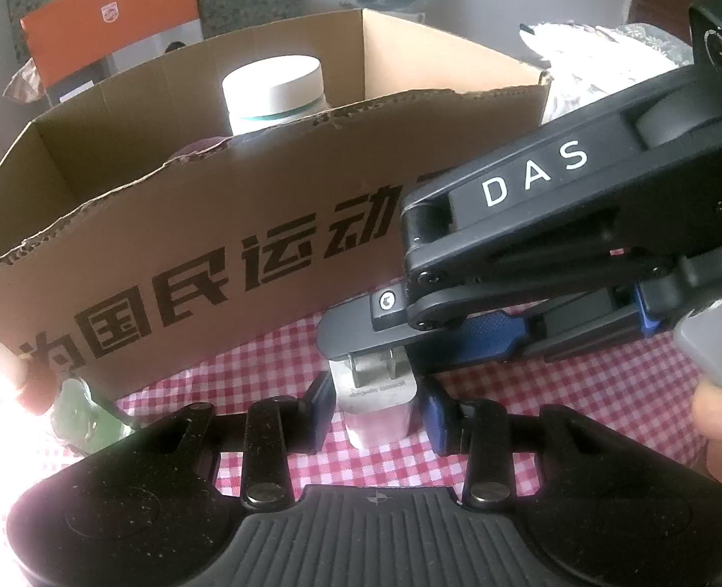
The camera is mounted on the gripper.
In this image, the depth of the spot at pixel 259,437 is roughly 8.1 cm.
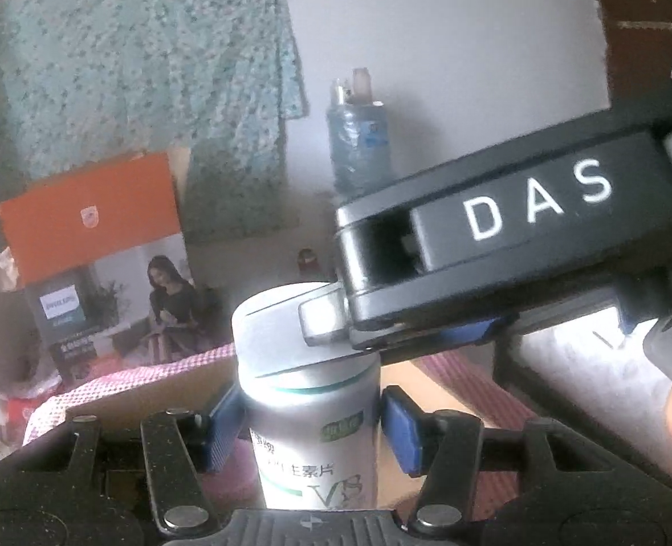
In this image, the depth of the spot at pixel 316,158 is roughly 164.8 cm.
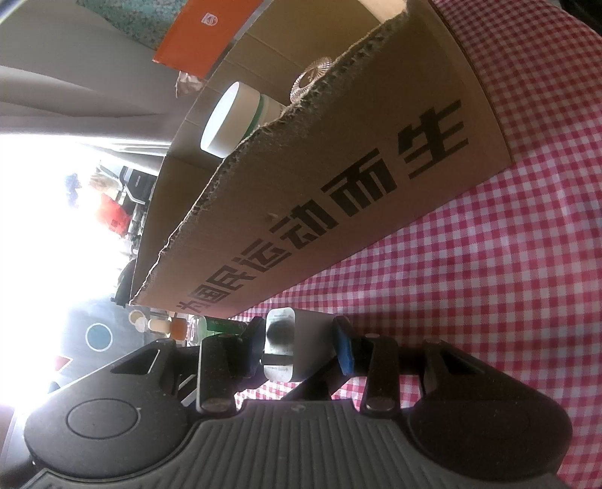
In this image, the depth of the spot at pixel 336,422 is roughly 5.2 cm.
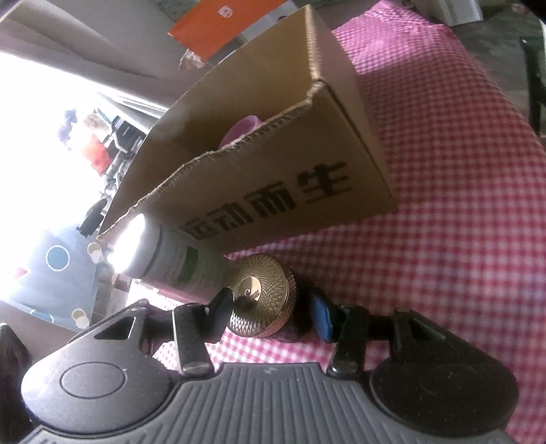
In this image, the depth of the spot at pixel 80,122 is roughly 156.9 cm.
